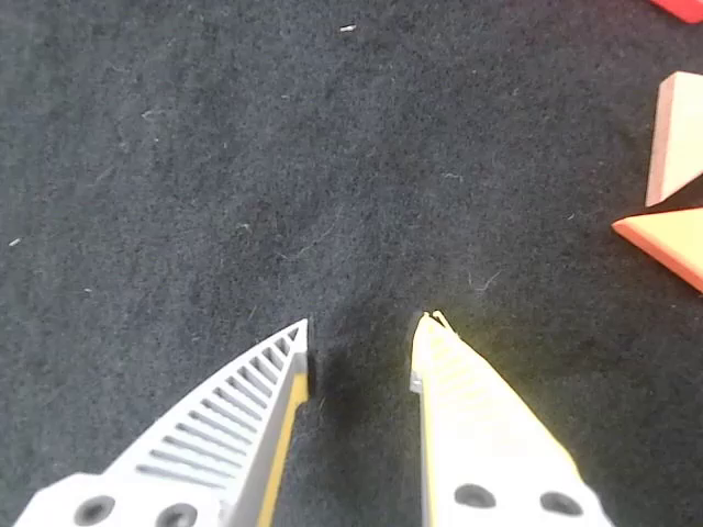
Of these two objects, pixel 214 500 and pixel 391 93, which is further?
pixel 391 93

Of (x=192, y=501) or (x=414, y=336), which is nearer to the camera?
(x=192, y=501)

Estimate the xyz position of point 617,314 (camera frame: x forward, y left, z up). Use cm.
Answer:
(13.0, -7.2, -1.5)

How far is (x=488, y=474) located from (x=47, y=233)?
5.18 inches

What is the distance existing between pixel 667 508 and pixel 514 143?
0.102 meters

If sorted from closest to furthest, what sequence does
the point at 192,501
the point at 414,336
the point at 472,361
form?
the point at 192,501, the point at 472,361, the point at 414,336

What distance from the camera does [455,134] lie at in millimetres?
138

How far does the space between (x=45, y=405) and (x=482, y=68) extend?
153mm

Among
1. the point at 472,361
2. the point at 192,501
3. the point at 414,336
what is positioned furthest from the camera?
the point at 414,336

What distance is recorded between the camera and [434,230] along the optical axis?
13.6 centimetres

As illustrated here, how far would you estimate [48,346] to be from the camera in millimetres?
140

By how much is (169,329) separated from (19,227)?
0.176ft

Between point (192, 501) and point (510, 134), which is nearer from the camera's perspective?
point (192, 501)

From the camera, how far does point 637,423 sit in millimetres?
128

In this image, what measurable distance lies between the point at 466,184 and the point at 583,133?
0.034 m

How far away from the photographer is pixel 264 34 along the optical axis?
0.145 metres

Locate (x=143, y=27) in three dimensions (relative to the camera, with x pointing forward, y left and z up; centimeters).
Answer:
(14.7, 5.8, 6.7)

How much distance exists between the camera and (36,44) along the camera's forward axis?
149mm

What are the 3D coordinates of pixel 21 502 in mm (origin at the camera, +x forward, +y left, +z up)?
(137, 88, -68)

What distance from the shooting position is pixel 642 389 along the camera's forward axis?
0.421ft

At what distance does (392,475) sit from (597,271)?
76mm

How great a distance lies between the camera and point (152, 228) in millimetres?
141

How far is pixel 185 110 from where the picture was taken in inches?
5.67
